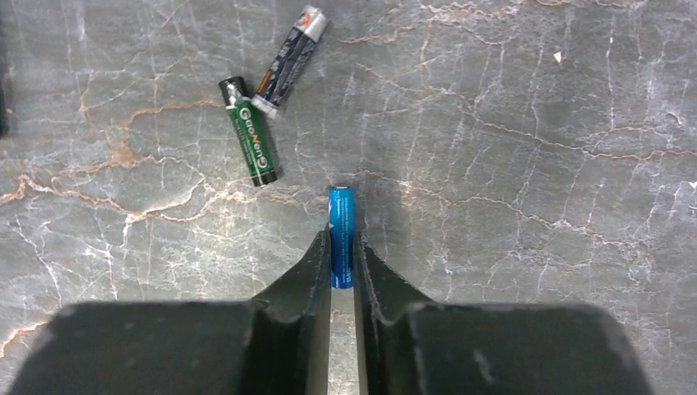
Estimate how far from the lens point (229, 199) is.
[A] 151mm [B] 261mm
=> [A]
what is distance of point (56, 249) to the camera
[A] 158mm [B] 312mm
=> [A]
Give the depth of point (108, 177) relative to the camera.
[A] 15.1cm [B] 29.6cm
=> [A]
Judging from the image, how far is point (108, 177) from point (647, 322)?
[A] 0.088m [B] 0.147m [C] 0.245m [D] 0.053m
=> [C]
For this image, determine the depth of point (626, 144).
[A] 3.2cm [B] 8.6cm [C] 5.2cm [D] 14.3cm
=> [D]
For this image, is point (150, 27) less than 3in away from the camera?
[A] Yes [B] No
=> [B]
